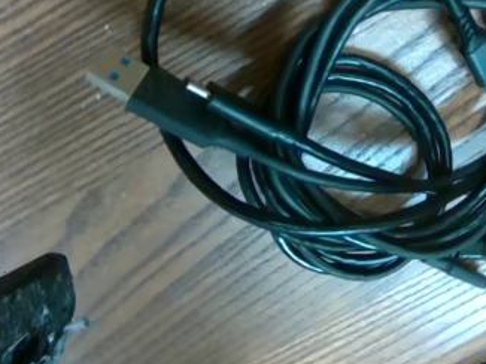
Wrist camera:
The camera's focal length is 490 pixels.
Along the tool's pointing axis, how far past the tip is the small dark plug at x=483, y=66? The small dark plug at x=483, y=66 is 3.5 in ahead.
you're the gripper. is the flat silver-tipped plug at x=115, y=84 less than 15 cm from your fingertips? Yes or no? yes
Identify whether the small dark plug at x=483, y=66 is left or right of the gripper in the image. Right, that's it.
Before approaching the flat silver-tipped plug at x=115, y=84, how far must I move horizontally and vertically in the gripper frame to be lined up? The gripper should go 2.1 in left and 0.9 in up.
